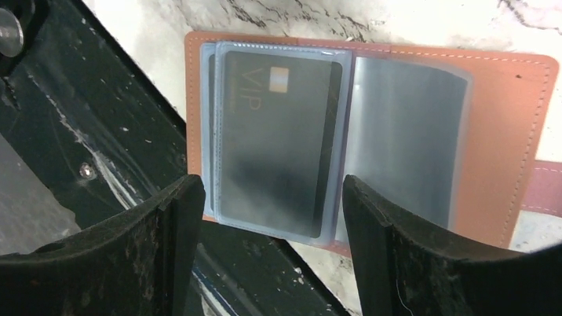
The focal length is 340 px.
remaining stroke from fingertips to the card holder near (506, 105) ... 1.4 centimeters
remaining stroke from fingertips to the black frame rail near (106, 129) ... 6.2 centimeters
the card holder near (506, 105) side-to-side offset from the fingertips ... right: 9.3 centimeters
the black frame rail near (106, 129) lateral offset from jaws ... left: 10.8 centimeters
